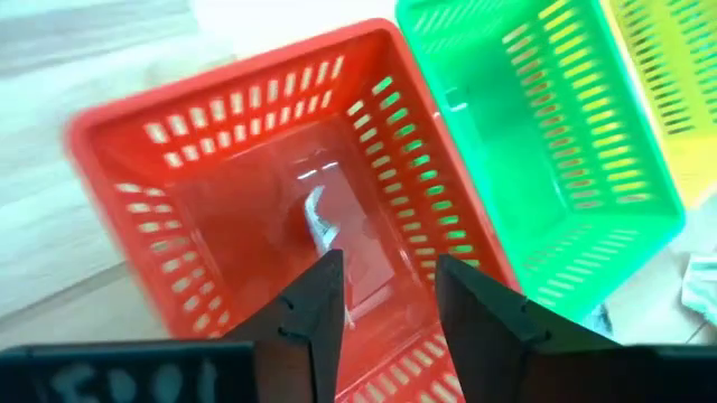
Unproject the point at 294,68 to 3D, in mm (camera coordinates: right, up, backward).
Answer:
(-24, 48, -128)

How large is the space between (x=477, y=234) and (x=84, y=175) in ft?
0.431

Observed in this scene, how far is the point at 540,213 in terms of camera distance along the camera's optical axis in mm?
222

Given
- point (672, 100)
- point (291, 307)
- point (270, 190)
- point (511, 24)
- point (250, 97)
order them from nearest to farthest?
point (291, 307) → point (250, 97) → point (270, 190) → point (511, 24) → point (672, 100)

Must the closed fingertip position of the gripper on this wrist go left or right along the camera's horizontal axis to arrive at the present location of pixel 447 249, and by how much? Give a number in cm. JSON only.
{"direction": "right", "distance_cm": 2.9}

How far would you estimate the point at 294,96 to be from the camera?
147mm

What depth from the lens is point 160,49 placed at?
15.9 cm

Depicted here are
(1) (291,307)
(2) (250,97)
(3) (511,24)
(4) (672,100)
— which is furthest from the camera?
(4) (672,100)

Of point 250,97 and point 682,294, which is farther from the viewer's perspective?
point 682,294

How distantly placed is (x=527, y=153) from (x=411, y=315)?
12.2 centimetres

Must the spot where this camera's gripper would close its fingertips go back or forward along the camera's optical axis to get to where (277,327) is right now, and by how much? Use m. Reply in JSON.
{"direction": "back", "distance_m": 0.047}

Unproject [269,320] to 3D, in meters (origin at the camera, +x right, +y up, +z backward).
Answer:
(-0.017, -0.021, -0.065)

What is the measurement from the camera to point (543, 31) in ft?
0.648

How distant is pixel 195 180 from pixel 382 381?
124 millimetres

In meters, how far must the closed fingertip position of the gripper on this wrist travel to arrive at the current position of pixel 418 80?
0.072

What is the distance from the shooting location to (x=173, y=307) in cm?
10.3

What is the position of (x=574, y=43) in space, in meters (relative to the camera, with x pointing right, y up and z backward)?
(0.112, 0.085, -0.189)

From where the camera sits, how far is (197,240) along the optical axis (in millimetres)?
154

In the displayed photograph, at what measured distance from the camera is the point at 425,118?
0.459 feet

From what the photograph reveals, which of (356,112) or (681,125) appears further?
(681,125)

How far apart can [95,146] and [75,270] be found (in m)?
0.069

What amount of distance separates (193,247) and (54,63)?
0.092 m

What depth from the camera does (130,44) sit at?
0.155 metres

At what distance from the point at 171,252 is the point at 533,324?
11.4cm

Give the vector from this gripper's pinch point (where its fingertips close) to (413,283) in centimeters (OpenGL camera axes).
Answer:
(1.7, -2.2, -7.9)

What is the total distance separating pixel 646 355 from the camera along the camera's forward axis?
0.038 meters

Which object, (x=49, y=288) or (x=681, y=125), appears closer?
(x=49, y=288)
